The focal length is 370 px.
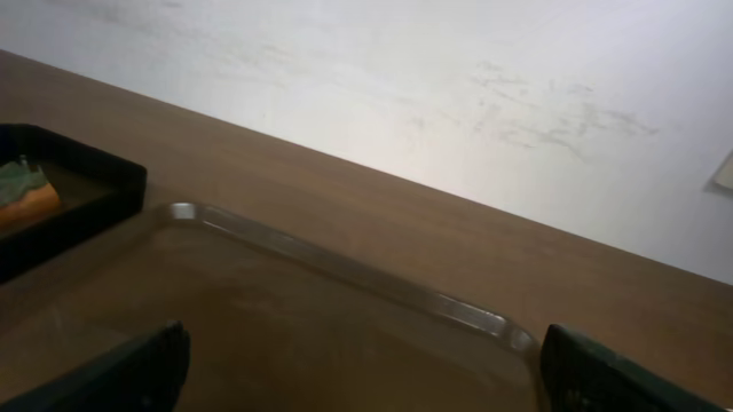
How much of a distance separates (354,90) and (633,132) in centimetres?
41.3

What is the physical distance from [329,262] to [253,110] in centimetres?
39.2

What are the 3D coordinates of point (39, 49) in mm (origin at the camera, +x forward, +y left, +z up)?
(735, 646, 309)

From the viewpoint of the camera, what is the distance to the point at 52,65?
0.739 metres

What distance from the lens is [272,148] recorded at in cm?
62.4

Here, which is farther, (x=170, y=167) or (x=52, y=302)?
(x=170, y=167)

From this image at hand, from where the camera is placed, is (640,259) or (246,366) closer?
(246,366)

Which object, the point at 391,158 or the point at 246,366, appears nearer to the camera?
the point at 246,366

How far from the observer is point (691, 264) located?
572 mm

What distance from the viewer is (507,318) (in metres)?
0.356

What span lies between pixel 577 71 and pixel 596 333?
34.4 cm

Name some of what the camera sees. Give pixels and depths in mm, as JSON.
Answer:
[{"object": "black tray", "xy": [79, 182], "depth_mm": 411}]

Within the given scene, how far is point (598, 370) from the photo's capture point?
7.2 cm

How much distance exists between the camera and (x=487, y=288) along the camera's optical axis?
1.375 ft

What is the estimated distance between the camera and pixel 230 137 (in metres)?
0.624

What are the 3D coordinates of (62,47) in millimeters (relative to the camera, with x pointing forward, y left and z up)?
(718, 587, 307)

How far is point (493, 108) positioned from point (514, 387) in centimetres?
39.4

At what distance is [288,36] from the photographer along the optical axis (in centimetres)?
59.4
